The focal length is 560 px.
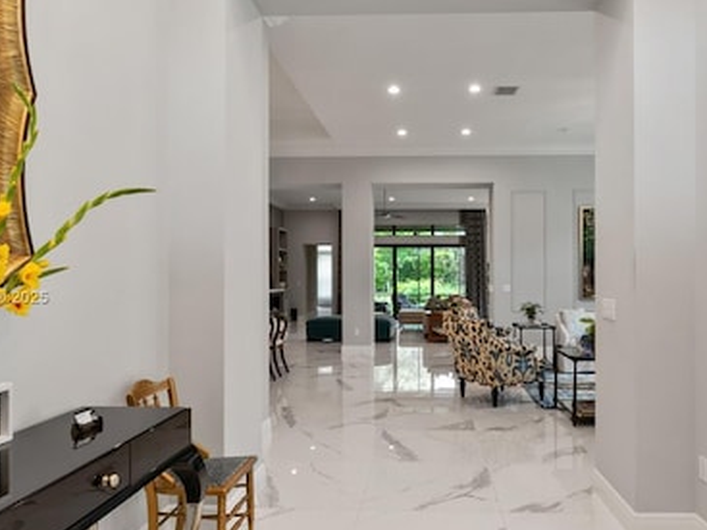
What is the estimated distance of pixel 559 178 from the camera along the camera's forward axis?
9135mm

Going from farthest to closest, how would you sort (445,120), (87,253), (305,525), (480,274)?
(480,274), (445,120), (305,525), (87,253)

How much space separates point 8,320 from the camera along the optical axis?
2.00m

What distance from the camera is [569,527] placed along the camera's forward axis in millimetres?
2842

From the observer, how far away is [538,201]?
30.1 ft

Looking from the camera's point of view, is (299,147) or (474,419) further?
(299,147)

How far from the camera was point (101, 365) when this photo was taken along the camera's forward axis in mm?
2486

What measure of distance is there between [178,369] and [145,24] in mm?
1725

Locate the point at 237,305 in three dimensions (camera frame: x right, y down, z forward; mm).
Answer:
(-630, 235, 3255)

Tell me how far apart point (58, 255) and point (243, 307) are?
1211mm

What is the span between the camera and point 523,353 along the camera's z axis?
18.6 ft

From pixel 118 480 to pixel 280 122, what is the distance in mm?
7193

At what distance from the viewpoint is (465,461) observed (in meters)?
3.99

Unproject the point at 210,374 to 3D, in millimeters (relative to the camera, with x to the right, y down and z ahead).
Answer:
(-737, 588, 3065)

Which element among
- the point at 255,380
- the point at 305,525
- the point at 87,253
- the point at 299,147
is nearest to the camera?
the point at 87,253

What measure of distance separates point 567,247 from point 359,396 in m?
4.84

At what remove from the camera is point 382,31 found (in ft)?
16.2

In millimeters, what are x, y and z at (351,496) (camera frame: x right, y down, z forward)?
(0, 1425, 3412)

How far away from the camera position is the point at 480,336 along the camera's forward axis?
575cm

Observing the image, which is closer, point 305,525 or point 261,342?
point 305,525

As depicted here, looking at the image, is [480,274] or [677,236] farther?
[480,274]

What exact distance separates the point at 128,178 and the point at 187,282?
2.04 feet

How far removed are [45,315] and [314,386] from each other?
4.98 m
